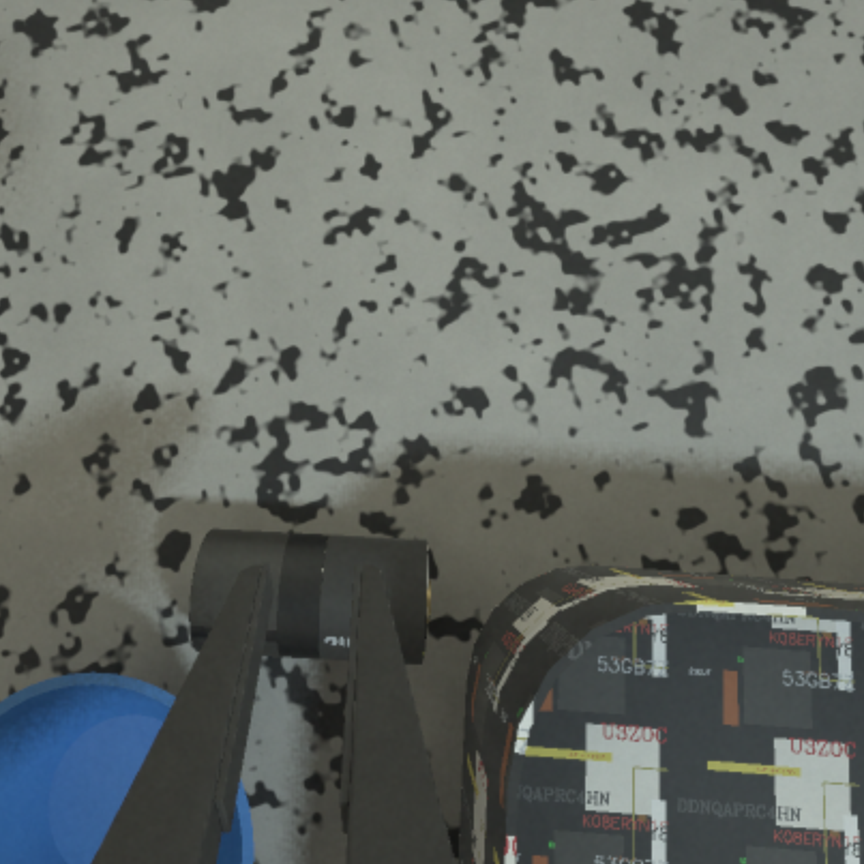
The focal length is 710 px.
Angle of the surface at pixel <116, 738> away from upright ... 90 degrees
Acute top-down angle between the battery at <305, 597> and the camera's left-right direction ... 2 degrees
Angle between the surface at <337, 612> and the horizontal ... 7 degrees
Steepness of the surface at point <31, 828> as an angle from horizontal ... 61 degrees
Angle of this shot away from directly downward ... 6 degrees
